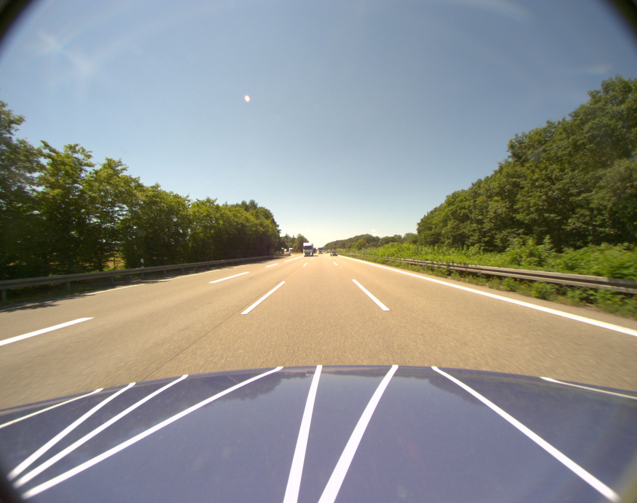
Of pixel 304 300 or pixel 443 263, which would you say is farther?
pixel 443 263

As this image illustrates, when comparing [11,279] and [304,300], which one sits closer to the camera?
[304,300]

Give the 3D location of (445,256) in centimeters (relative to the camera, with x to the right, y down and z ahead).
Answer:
(817, 14, 1457)

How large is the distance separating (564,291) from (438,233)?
3013 inches

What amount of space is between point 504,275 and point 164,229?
23425mm

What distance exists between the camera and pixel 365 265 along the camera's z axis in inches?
883

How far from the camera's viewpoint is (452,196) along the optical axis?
182ft

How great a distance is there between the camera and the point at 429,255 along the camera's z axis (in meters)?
15.2

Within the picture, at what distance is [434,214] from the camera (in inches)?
2911

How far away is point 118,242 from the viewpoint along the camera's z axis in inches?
595

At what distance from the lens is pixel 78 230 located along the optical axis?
467 inches

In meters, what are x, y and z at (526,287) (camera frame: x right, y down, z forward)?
(6.89, 1.11, 7.45)

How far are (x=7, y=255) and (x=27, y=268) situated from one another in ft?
3.24

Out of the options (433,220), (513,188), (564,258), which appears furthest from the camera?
(433,220)

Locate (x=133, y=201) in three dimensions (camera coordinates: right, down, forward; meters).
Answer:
(-13.48, -3.83, 16.21)

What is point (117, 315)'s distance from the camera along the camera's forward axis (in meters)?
6.32

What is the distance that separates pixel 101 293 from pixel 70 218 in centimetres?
629

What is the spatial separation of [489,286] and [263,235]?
44.0 meters

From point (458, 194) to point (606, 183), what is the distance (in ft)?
121

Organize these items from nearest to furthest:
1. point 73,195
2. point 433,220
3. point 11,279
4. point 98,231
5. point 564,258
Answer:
point 564,258 < point 11,279 < point 73,195 < point 98,231 < point 433,220

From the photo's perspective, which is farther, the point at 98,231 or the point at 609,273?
the point at 98,231

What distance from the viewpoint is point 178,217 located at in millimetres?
19069

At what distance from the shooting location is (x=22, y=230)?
10139 millimetres
